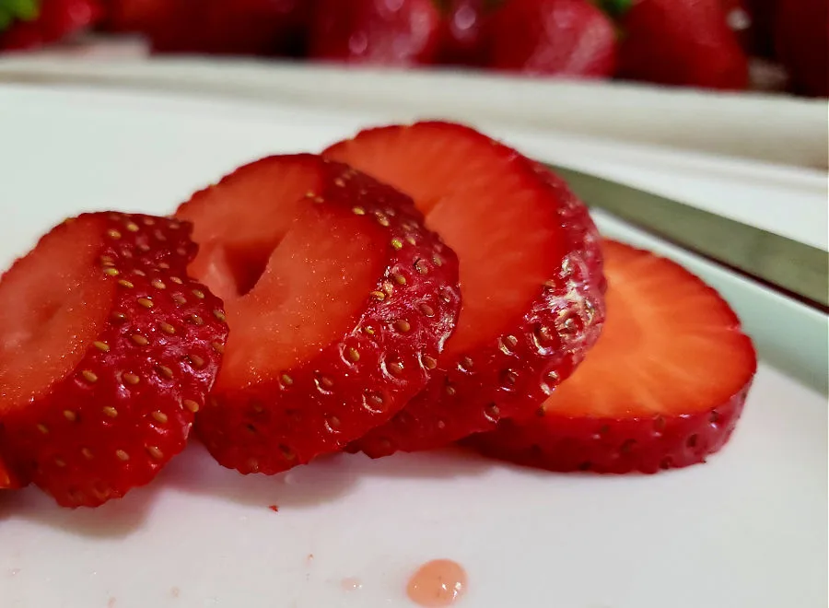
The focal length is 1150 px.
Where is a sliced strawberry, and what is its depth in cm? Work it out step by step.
Location: (496, 277)
Endpoints: (469, 128), (507, 415)
Size in the image = √((507 - 469)² + (415 - 128)²) = 290 px
Physical size ≈ 3.1 cm
Depth = focal length · physical size / size in the image = 1150 · 3.1 / 290 = 12.3 cm
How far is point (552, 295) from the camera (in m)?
0.12
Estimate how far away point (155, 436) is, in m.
0.11
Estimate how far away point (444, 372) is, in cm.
11.8
